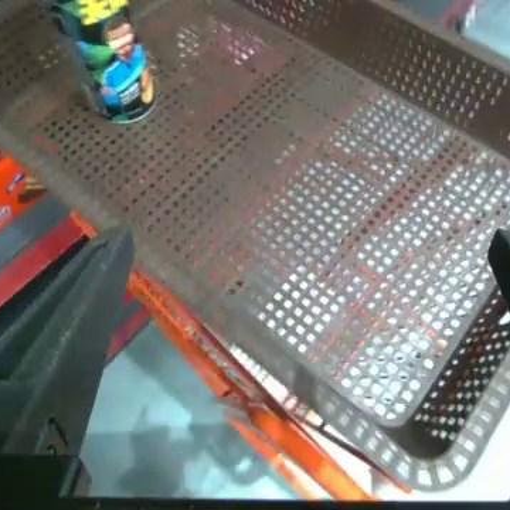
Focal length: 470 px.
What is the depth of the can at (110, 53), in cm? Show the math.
Actual size ~ 6.2 cm
Opposite edges: (76, 67), (141, 41)
Size in pixels = sqrt((141 - 76)**2 + (67 - 41)**2) = 70 px
Depth = focal length * actual size / size in pixels = 470 * 6.2 / 70 = 41.6 cm
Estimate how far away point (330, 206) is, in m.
0.448
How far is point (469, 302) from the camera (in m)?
0.405
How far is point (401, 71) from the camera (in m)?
0.482
